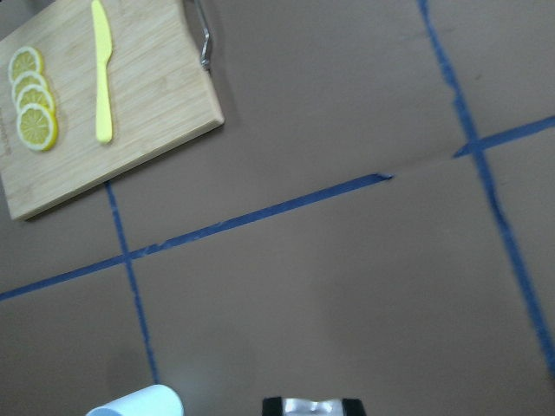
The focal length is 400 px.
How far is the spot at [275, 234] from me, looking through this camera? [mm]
411 millimeters
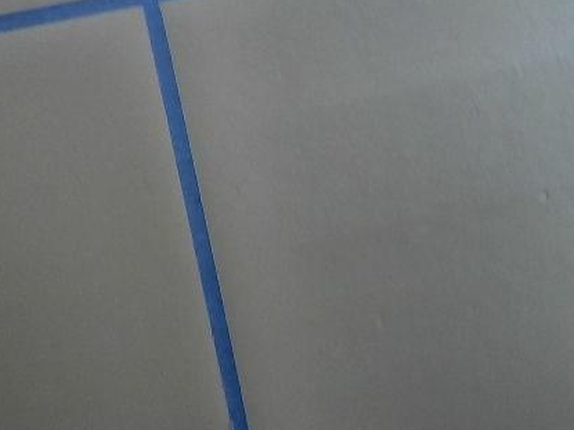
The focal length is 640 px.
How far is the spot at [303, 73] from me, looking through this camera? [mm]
369 millimeters
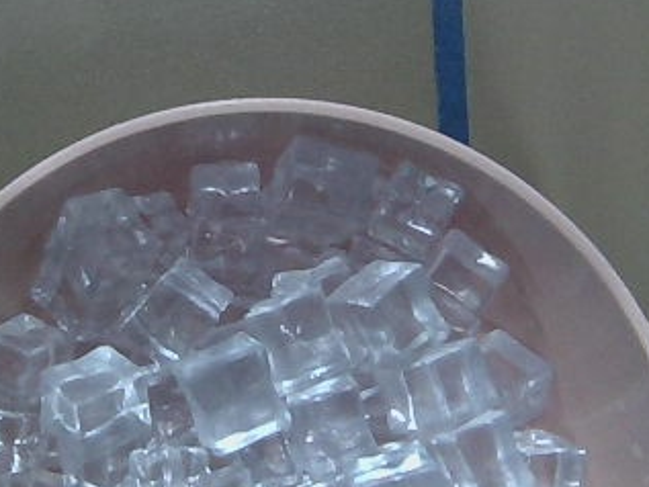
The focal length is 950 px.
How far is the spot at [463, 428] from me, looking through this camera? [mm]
261 millimeters
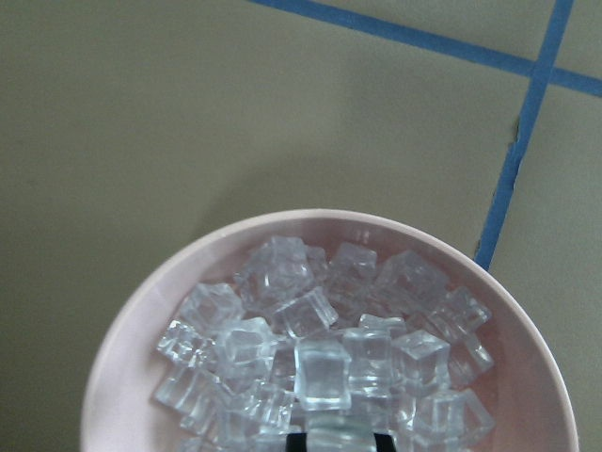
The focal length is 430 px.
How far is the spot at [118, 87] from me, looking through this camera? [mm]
285 millimeters
